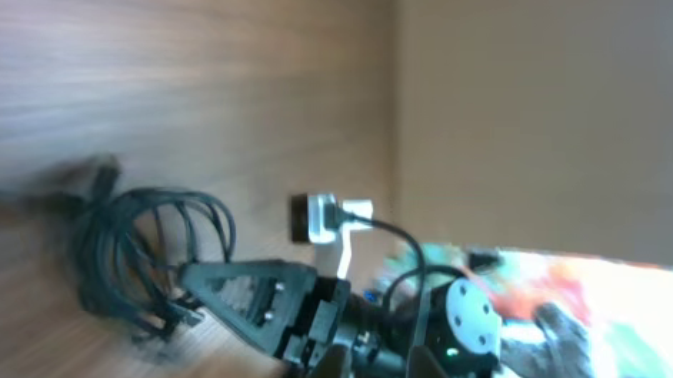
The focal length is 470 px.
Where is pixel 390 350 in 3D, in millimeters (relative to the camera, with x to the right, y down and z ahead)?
(42, 125, 352)

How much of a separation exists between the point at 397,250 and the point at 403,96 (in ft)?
1.064

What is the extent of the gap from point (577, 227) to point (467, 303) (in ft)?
2.150

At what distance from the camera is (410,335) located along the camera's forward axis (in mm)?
336

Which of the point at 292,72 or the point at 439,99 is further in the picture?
the point at 439,99

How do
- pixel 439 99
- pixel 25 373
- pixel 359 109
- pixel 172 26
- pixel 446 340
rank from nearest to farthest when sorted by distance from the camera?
1. pixel 25 373
2. pixel 446 340
3. pixel 172 26
4. pixel 359 109
5. pixel 439 99

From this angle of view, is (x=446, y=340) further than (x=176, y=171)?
No

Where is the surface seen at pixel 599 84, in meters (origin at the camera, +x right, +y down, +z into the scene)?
(0.469, -0.187, 0.785)

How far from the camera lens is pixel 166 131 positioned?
34.5 centimetres

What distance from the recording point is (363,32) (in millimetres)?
694

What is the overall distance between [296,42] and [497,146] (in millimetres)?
527

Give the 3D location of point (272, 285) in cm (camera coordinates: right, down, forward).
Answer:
(-4.4, 6.8, 32.6)

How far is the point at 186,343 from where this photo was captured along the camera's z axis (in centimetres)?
38.3

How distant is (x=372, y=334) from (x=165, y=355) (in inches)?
6.23

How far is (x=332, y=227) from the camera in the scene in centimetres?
36.2

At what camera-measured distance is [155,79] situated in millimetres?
332

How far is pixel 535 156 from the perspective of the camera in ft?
2.832

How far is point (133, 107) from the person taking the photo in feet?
1.040

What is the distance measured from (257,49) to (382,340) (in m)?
0.284

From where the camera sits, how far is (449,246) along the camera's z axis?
0.992 metres

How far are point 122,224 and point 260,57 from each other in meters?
0.212

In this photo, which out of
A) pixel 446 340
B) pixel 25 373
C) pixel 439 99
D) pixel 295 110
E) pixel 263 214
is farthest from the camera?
pixel 439 99

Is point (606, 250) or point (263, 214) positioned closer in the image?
point (263, 214)
